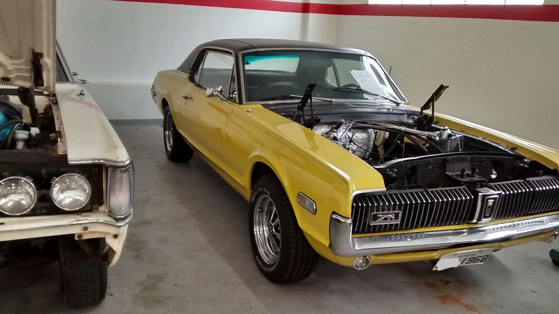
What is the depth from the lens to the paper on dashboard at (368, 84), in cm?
368.6
